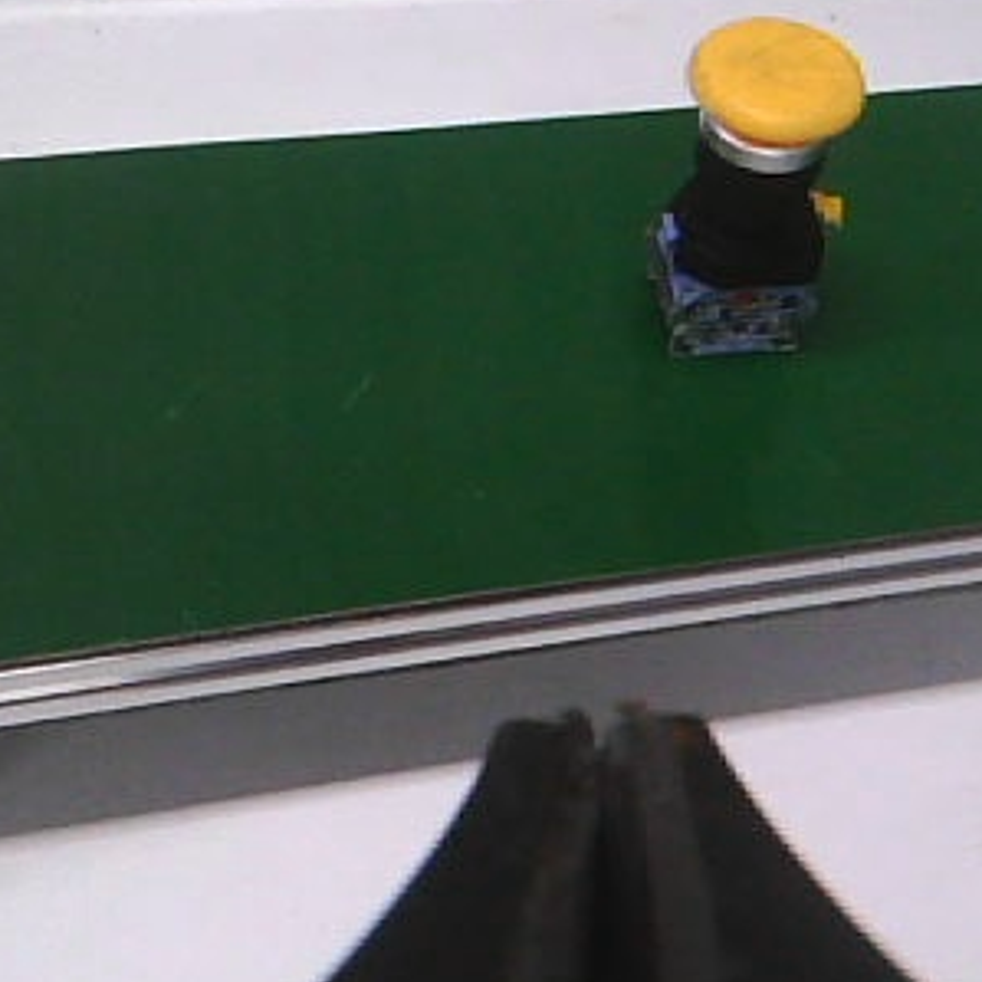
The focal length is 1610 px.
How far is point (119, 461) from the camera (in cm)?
35.0
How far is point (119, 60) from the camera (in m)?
0.533
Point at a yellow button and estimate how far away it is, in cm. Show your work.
Location: (780, 83)
Opposite edges: (691, 82), (862, 82)
Size in pixels = 862 − 691 = 171 px
Actual size ≈ 3.6 cm
Distance from the camera = focal length × actual size / size in pixels = 1610 × 3.6 / 171 = 33.9 cm
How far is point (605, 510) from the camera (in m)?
0.353
